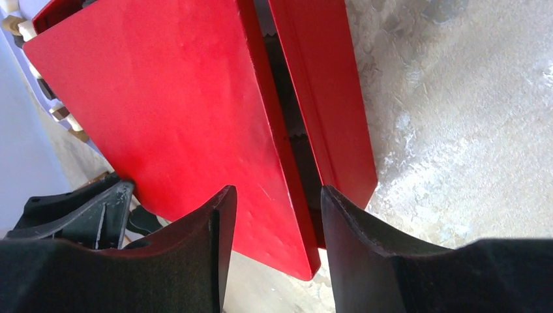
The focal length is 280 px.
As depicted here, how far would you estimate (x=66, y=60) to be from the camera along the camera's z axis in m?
0.21

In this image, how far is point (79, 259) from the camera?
0.04 m

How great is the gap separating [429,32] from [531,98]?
0.06 metres

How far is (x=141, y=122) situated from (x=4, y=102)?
573 millimetres

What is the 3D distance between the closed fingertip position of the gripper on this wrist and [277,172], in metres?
0.009

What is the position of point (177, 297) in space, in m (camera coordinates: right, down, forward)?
(-0.024, 0.032, 0.065)

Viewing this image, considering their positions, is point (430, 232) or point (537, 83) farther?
point (430, 232)

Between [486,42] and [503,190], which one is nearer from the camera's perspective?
[486,42]

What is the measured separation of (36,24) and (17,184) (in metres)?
0.72

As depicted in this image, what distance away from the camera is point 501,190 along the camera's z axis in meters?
0.17

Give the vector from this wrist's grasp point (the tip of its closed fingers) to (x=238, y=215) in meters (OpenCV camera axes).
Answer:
(-0.029, 0.023, 0.052)

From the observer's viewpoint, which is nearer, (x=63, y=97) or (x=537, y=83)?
(x=537, y=83)

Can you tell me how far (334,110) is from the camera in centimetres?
15.3

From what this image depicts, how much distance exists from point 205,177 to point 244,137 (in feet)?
0.21

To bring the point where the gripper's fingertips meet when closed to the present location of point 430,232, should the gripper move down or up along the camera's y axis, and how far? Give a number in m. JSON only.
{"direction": "down", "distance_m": 0.039}

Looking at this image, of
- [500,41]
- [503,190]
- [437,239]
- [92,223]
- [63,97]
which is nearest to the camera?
[500,41]

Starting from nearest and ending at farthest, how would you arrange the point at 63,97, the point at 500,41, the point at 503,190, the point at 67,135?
1. the point at 500,41
2. the point at 503,190
3. the point at 63,97
4. the point at 67,135

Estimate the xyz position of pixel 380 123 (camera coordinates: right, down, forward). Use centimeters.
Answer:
(6.5, -2.5, 18.6)

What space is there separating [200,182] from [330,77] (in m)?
0.12

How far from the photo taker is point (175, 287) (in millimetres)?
63

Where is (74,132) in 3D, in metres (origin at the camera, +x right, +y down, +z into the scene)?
(-0.350, -0.049, 0.474)

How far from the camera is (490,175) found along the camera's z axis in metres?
0.17

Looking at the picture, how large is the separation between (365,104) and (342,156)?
0.04 m

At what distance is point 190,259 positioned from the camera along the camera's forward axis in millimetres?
73

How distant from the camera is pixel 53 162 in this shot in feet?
2.51

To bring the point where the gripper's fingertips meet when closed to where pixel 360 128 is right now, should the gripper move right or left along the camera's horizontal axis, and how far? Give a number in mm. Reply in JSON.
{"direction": "right", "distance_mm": 52}

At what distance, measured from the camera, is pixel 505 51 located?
0.13 meters
